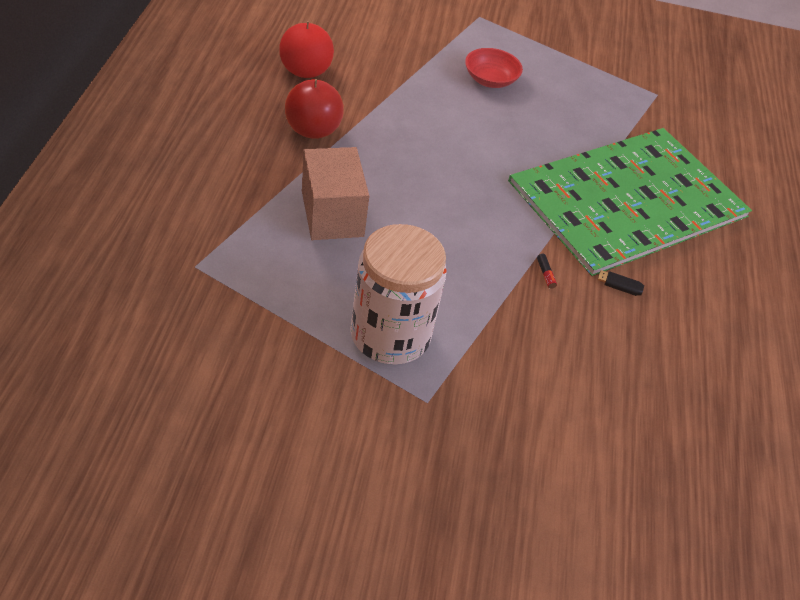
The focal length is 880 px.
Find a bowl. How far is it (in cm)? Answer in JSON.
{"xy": [493, 67], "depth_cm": 122.0}
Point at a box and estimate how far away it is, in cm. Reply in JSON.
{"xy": [334, 193], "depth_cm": 93.2}
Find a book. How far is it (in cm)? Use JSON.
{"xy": [628, 199], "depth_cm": 106.4}
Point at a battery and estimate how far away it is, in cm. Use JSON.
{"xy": [546, 271], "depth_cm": 97.1}
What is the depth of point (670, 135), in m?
1.157
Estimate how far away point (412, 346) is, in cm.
85.3
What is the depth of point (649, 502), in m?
0.808
